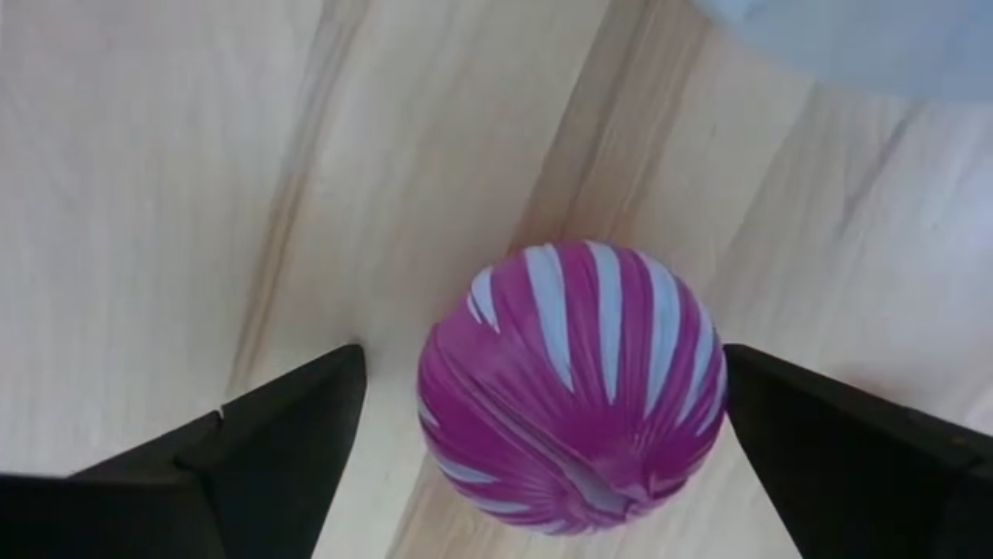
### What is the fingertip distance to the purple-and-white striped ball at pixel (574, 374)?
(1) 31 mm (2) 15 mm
1

